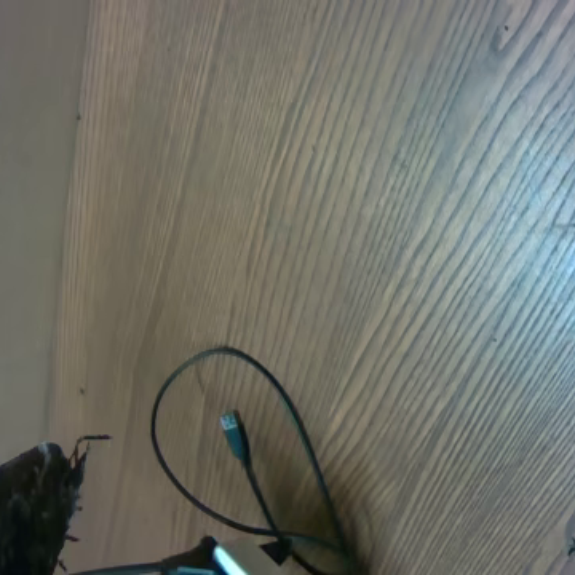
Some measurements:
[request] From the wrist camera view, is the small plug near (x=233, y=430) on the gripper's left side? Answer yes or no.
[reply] Yes.
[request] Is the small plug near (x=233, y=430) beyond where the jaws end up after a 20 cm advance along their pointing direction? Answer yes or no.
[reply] Yes.
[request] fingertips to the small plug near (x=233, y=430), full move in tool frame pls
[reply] Left by 9.7 cm, down by 24.2 cm, forward by 29.9 cm.
